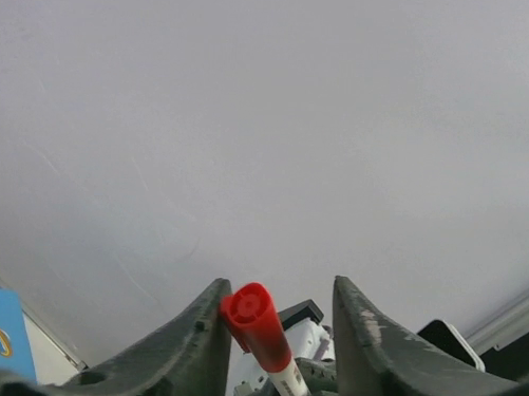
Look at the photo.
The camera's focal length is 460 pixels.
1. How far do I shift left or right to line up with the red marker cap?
Roughly 0.8 cm left.
